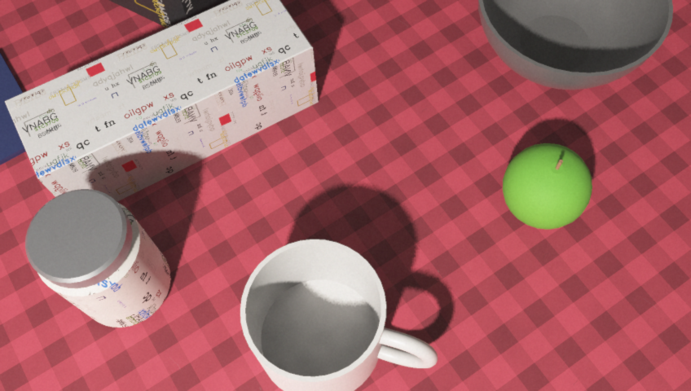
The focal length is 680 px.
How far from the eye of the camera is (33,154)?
45.7cm

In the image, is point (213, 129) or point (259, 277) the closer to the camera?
point (259, 277)

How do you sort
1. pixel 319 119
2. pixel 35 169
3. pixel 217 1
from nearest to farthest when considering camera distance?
pixel 35 169 → pixel 319 119 → pixel 217 1

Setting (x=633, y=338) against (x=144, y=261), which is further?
(x=633, y=338)

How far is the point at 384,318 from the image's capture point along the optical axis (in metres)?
0.403

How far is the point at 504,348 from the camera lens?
18.51 inches

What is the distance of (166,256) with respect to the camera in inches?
19.80

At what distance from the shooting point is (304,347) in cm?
46.9

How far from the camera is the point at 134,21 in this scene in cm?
59.6

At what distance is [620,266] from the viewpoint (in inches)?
19.43

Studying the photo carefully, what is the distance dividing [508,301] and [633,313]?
88mm

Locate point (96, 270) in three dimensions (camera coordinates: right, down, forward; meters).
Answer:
(-0.144, 0.043, 0.392)

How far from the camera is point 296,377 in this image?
38.9cm

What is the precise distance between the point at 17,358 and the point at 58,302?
45mm

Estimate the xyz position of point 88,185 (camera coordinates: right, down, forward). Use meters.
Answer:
(-0.183, -0.007, 0.485)

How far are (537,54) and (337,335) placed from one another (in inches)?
11.36

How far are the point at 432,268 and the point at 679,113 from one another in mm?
243
